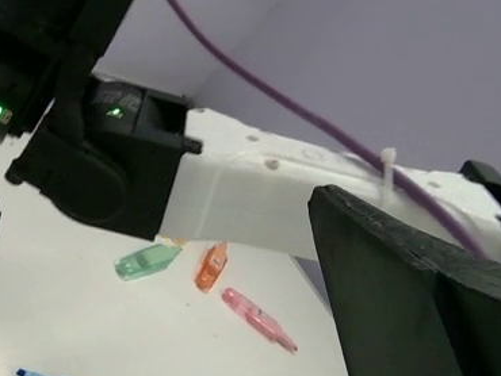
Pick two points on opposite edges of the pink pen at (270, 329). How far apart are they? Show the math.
Real span ~ 12.1 cm
Opposite edges: (223, 291), (297, 350)
Span in pixels = sqrt((297 - 223)**2 + (350 - 291)**2) = 95 px
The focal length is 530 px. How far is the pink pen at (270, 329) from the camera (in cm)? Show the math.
Distance = focal length * real span / span in pixels = 530 * 12.1 / 95 = 67.5 cm
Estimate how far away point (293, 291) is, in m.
0.769
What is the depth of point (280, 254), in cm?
82.8
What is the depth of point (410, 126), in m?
0.816
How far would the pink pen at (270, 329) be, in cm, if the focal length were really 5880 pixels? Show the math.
Distance = focal length * real span / span in pixels = 5880 * 12.1 / 95 = 748.9 cm
